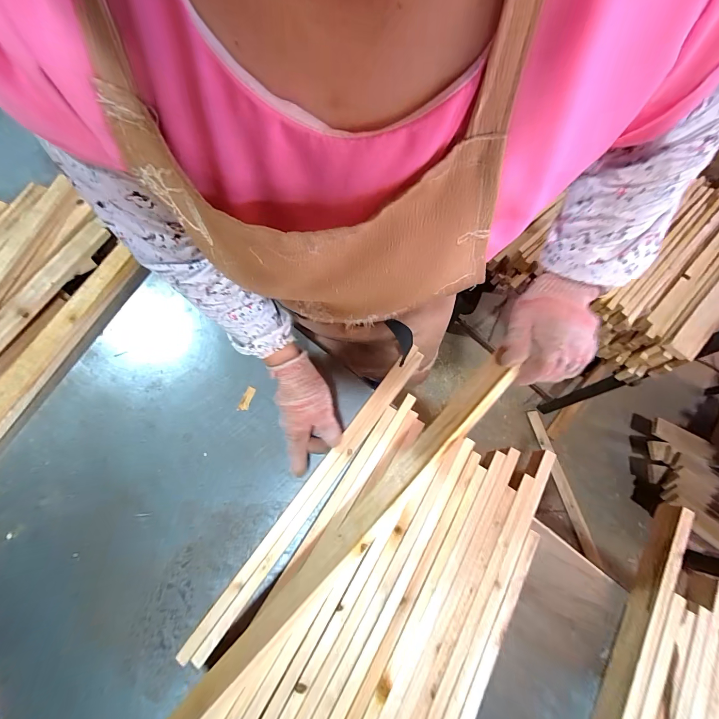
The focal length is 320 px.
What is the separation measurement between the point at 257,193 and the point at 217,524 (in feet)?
1.514

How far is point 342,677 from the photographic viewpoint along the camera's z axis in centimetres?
37.2

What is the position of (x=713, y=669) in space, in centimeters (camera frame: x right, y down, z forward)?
(39.2, 34.4, 36.4)

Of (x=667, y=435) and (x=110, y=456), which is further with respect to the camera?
(x=667, y=435)

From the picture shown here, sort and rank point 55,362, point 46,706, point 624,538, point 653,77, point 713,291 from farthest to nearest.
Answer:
point 624,538 > point 713,291 > point 55,362 > point 46,706 > point 653,77

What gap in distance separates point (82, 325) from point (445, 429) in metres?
0.625

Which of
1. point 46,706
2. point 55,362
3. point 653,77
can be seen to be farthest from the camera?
point 55,362

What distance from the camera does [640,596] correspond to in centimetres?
41.2

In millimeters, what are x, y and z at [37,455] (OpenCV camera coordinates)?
(-499, 148, 492)

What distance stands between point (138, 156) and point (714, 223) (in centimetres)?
108.1

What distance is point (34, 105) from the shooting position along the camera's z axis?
0.161m

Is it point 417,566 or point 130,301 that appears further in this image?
point 130,301

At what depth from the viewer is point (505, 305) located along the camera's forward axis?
133.8 centimetres

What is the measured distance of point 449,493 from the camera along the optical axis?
441mm

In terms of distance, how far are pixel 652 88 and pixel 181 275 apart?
1.290 feet

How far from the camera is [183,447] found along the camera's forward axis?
499 millimetres

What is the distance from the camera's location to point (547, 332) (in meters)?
0.330

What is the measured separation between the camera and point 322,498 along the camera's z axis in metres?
0.441

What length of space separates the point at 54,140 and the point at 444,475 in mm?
490

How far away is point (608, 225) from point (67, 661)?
0.811 meters

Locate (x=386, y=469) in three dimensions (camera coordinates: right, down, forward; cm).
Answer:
(3.8, 15.4, 45.1)

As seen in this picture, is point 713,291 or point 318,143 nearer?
point 318,143

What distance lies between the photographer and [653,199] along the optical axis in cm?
30.1
